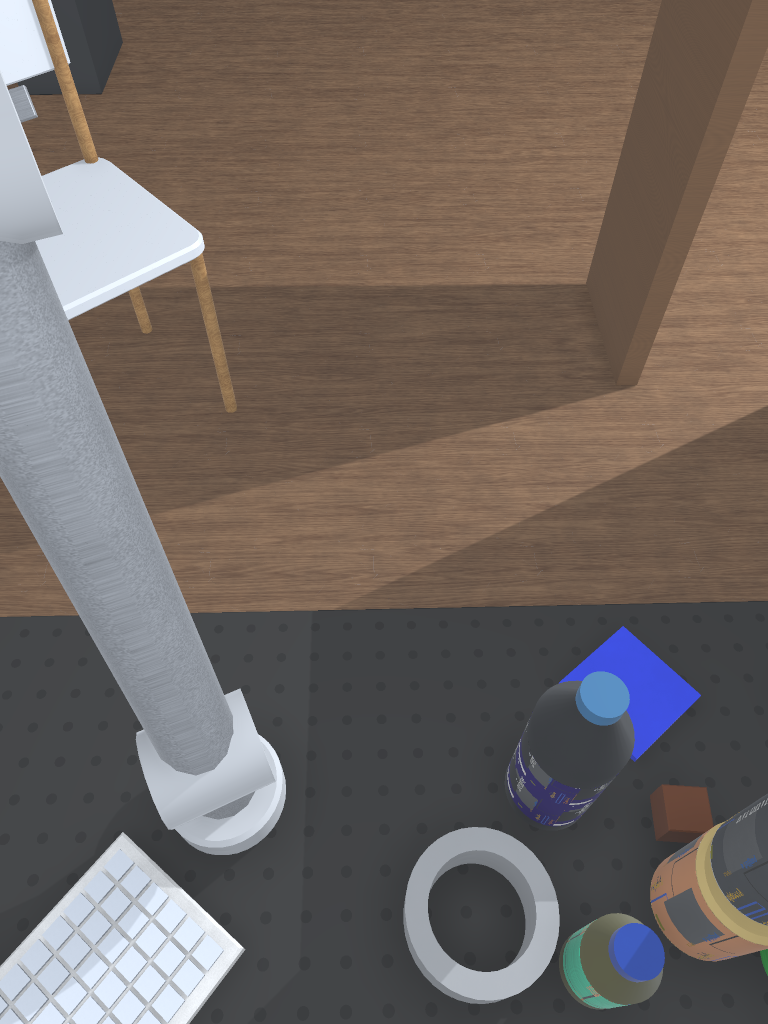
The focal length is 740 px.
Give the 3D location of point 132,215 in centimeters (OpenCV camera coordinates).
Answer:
(-49.4, -58.3, 146.1)

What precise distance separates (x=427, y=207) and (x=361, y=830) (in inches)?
81.56

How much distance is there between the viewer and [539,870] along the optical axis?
1.757ft

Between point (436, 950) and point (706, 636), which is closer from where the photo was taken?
point (436, 950)

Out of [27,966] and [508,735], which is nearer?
[27,966]

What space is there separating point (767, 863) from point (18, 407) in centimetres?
44.5

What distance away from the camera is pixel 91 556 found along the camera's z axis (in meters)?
0.361

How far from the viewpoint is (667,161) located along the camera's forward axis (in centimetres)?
149.5

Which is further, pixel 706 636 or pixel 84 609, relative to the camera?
pixel 706 636

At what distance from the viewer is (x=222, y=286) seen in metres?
2.058

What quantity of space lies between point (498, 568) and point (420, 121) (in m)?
1.823

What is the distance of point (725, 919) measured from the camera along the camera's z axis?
0.464 m

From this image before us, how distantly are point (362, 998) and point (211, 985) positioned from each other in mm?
107

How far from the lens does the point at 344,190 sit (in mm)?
2337

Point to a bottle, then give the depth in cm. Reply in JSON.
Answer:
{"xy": [570, 750], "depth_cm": 47.9}

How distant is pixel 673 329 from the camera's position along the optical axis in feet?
6.428

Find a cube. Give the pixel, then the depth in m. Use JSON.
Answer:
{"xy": [680, 813], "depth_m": 0.571}

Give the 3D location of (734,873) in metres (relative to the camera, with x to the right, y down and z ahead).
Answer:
(0.211, 0.218, 0.447)

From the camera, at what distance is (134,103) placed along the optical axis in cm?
265.9
